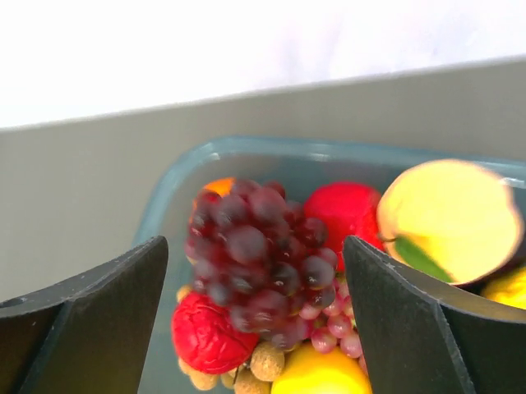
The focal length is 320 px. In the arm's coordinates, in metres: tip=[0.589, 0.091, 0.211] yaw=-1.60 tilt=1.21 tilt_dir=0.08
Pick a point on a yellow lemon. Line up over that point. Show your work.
Yellow lemon: at (311, 373)
Where the gripper would land: (274, 256)
Offset right in the image ≈ 0.010 m
Offset up in the image ≈ -0.073 m
Image right, in the arm's axes = (cos(yaw), sin(yaw)) = (cos(-1.60), sin(-1.60)) = (-0.029, -1.000)
Image up, in the arm's axes = (-sin(yaw), cos(yaw)) = (1.000, -0.029)
Move = offset right × image right + offset up × image up = 0.010 × (-0.029, -1.000) + (-0.073) × (1.000, -0.029) = (-0.073, -0.008) m
New position = tip + move = (0.589, 0.091) + (-0.073, -0.008) = (0.516, 0.083) m
Distance to move = √((-0.073)² + (-0.008)²) = 0.073 m
Lined up before the move (within 0.02 m)? 0.073 ≥ 0.02, so no
